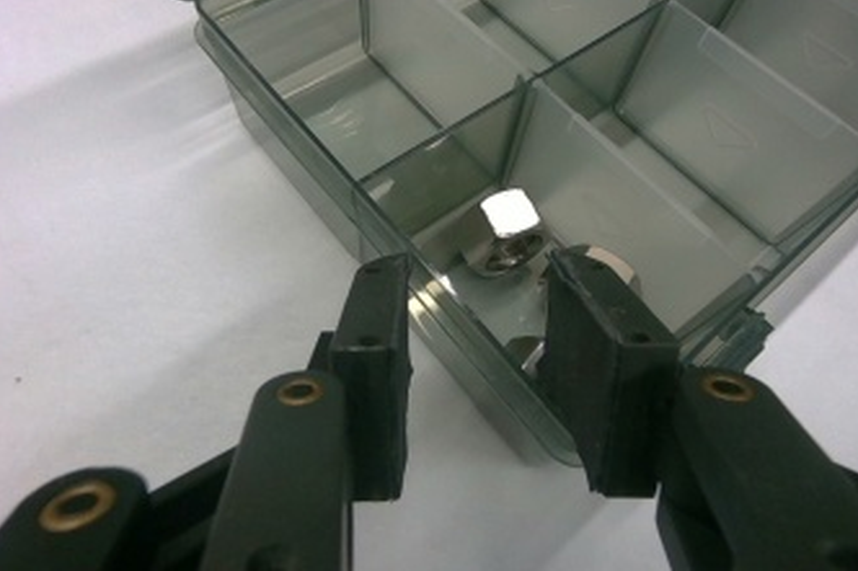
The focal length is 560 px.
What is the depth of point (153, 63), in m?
0.17
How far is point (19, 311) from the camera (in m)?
0.14
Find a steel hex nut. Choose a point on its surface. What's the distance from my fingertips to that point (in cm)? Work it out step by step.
Where the fingertips would meet: pixel (484, 298), depth ~ 11.4 cm
Steel hex nut: pixel (502, 233), depth ~ 12.0 cm
Forward = object depth - fingertip depth = 12.0 - 11.4 = 0.6 cm
Right of the fingertips ~ 0.4 cm
Down from the fingertips ~ -1.3 cm
Straight-line distance = sqrt(forward**2 + right**2 + down**2) = sqrt(0.6**2 + 0.4**2 + (-1.3)**2) = 1.5 cm
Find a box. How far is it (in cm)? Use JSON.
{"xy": [693, 94], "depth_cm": 15.1}
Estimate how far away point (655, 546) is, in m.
0.12
